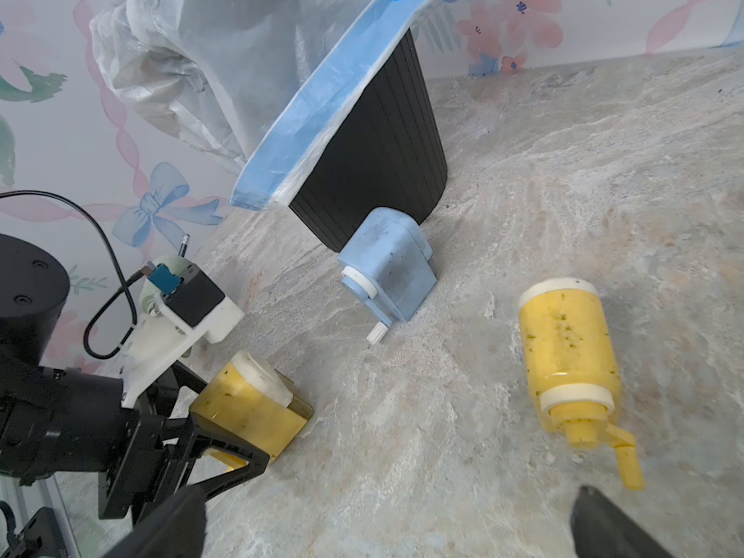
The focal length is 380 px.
The axial distance from the jaws to the yellow sharpener near (251,401) is one hundred seventy-one millimetres.
In the left-right direction, the yellow sharpener near (251,401) is displaced from the claw by one hundred seventeen millimetres to the left.
